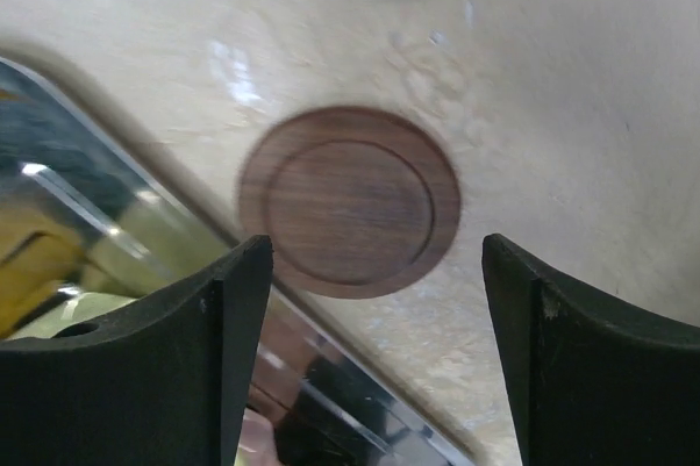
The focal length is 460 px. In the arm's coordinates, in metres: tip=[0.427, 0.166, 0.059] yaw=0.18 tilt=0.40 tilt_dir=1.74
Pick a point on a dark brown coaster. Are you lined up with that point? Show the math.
Dark brown coaster: pixel (352, 192)
Where the gripper would land: (376, 185)
Offset right in the image ~ -0.010 m
Offset up in the image ~ -0.003 m
Image right, in the arm's axes = (cos(yaw), sin(yaw)) = (cos(0.18), sin(0.18)) = (0.984, 0.179)
Image up, in the arm's axes = (-sin(yaw), cos(yaw)) = (-0.179, 0.984)
Move = offset right * image right + offset up * image up = -0.010 * (0.984, 0.179) + (-0.003) * (-0.179, 0.984) = (-0.009, -0.005) m
Goal = tip + move = (0.427, 0.166) + (-0.009, -0.005) = (0.418, 0.161) m
Length of the move = sqrt((-0.009)**2 + (-0.005)**2) = 0.010 m
Lined up (within 0.02 m)? 0.010 < 0.02, so yes
